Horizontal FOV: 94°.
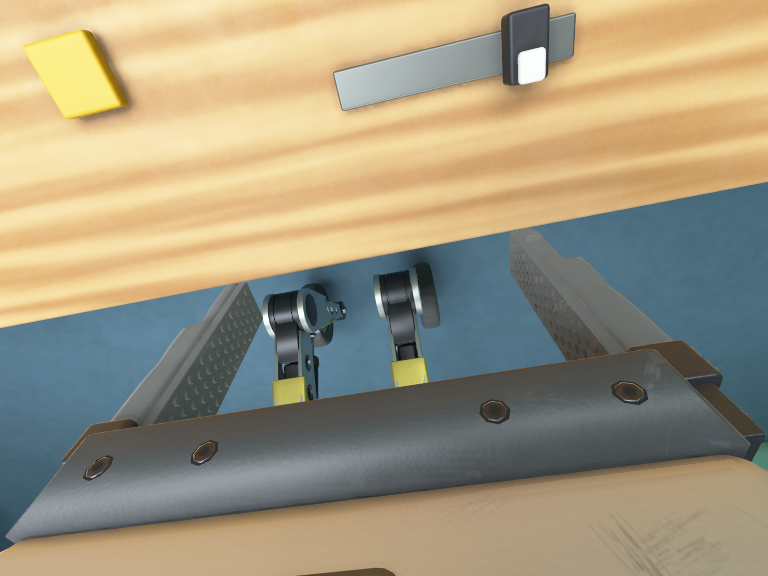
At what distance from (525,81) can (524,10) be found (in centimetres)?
4.2

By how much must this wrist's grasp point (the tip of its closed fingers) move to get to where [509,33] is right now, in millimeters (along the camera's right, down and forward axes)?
(88, -169, 90)

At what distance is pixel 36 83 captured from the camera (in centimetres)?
27.7

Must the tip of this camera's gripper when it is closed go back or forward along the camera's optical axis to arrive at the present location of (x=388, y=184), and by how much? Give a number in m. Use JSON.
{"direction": "forward", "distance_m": 0.166}

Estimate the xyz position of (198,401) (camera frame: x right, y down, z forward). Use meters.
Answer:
(-0.056, 0.034, 0.108)

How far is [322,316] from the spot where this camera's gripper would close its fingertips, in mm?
714

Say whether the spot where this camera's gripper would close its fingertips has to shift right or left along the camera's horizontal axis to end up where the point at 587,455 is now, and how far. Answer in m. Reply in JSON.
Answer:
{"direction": "right", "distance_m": 0.030}

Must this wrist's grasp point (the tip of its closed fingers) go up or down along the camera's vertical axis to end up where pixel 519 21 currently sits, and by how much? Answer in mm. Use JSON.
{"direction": "up", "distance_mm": 174}

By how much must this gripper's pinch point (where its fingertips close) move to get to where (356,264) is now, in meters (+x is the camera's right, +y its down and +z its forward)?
(-0.089, -0.074, 1.036)

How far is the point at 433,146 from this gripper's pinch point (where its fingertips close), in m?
0.195

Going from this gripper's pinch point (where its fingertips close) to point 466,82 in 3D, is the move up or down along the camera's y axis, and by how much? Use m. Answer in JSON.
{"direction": "up", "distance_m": 0.155}

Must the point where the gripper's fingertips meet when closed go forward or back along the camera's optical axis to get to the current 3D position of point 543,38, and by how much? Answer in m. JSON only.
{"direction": "forward", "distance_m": 0.090}

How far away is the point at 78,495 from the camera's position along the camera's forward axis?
0.060 meters

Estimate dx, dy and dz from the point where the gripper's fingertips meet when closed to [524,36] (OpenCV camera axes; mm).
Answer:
(99, -167, 90)

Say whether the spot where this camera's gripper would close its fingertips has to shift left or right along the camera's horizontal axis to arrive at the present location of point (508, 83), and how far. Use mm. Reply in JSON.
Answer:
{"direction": "right", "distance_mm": 94}

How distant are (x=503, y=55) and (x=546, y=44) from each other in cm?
2.9

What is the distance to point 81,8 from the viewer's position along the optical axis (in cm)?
25.4

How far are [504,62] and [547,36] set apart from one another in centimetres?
3.0

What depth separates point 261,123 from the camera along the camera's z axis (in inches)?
11.52

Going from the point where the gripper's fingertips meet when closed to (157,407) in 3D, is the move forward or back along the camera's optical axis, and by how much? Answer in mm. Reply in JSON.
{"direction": "back", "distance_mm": 57}
